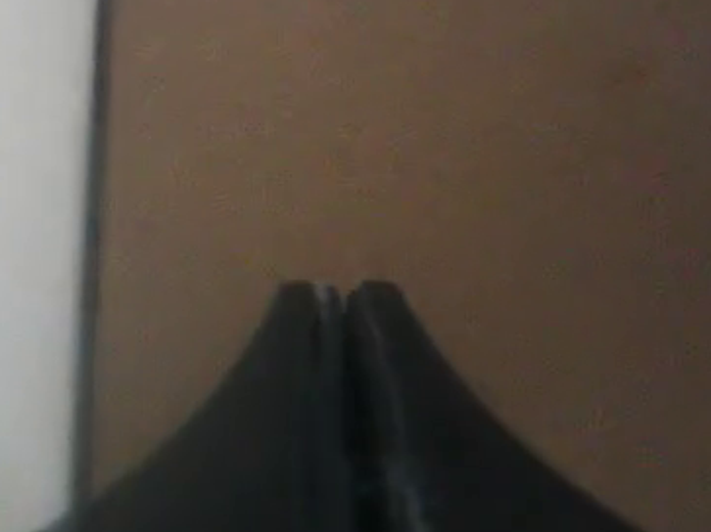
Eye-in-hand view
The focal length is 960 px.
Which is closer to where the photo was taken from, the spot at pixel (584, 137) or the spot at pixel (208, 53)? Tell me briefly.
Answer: The spot at pixel (584, 137) is closest.
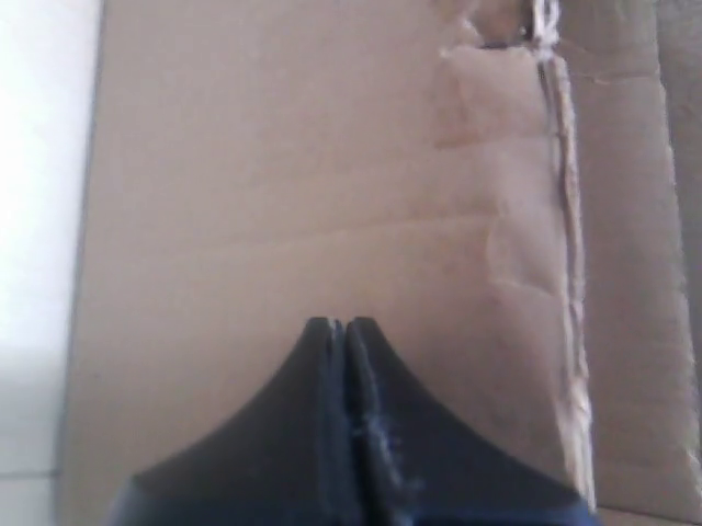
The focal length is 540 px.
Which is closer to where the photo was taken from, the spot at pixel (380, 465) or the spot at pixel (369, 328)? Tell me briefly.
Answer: The spot at pixel (380, 465) is closest.
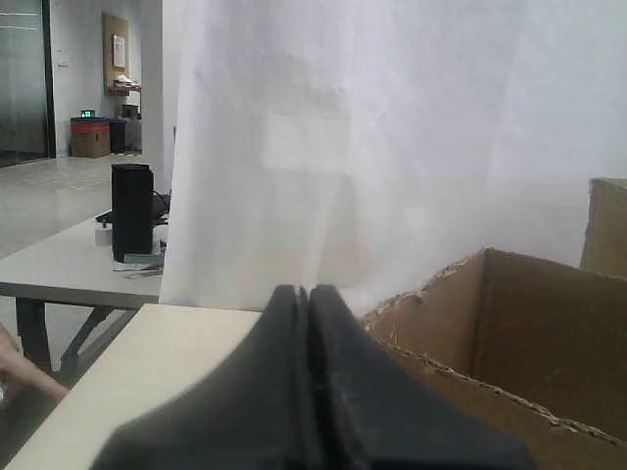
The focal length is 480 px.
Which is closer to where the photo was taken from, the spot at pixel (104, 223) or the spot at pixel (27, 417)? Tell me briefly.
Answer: The spot at pixel (27, 417) is closest.
